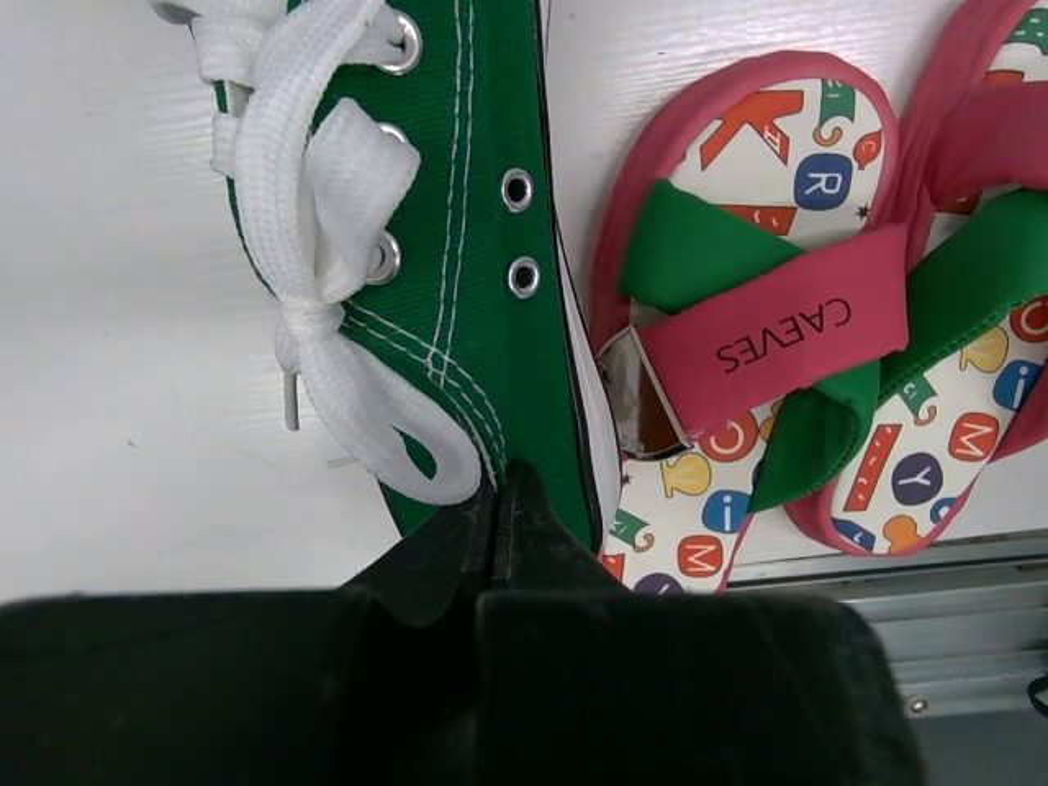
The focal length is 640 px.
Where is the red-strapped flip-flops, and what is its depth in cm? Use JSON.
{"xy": [768, 328], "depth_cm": 21.9}
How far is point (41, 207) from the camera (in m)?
0.270
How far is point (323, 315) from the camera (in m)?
0.116
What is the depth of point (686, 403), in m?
0.232
